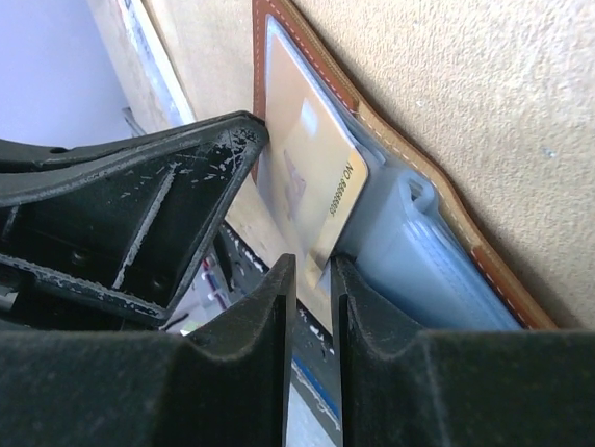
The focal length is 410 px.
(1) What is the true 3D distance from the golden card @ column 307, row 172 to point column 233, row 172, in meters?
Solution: 0.033 meters or so.
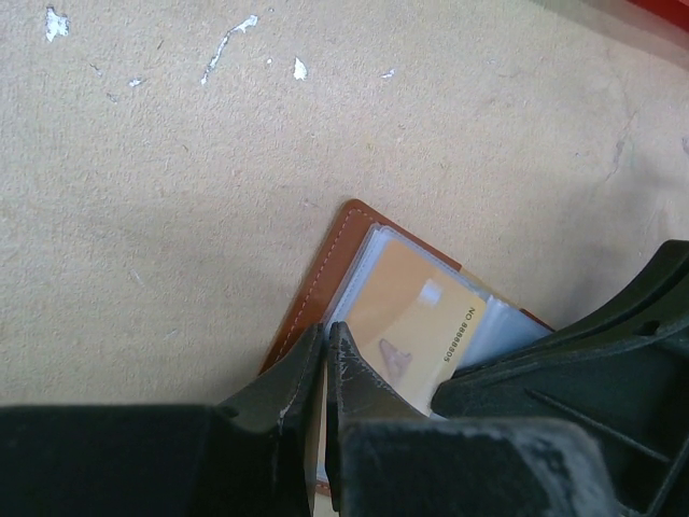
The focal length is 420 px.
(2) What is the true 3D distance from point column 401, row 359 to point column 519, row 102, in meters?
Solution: 0.131 meters or so.
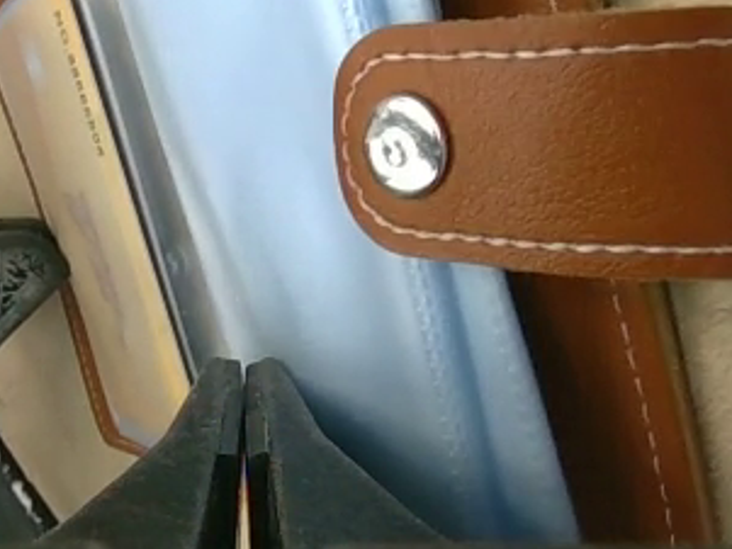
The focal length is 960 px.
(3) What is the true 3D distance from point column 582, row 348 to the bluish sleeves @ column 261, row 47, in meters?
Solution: 0.051 meters or so.
